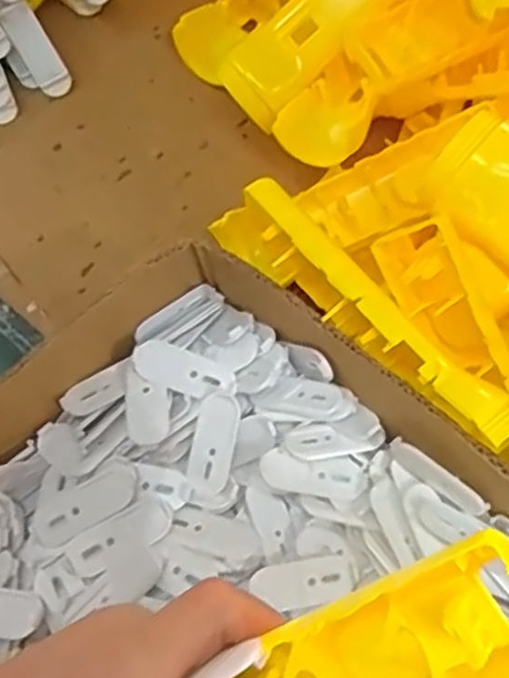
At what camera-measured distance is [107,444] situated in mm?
348

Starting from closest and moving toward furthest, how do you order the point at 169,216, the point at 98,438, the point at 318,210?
the point at 98,438, the point at 318,210, the point at 169,216

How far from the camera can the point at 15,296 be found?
43.9 cm

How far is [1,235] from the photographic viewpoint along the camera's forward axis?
44.8 cm

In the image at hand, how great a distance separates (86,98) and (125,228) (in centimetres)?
10.1

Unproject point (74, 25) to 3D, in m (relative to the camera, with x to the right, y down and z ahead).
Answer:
(-0.120, -0.211, 0.510)

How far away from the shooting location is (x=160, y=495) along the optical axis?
345 mm

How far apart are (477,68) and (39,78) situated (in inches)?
10.71

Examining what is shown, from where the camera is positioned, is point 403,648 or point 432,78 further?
point 432,78

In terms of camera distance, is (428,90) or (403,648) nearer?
(403,648)

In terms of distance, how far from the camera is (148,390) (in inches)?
13.93

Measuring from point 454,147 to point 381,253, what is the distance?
5.8 cm

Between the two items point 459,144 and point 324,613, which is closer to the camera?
point 324,613

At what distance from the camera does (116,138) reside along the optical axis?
47.3cm

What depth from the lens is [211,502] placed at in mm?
346

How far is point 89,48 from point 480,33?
257mm

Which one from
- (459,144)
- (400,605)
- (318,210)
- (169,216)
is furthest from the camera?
(169,216)

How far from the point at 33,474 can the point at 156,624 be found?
15.6cm

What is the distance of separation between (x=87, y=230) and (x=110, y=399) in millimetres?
136

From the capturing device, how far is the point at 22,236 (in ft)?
1.462

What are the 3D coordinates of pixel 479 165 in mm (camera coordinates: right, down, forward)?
(96, -74, 309)

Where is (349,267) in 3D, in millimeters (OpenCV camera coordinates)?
(42, -32, 323)

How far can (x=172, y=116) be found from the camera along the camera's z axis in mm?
475
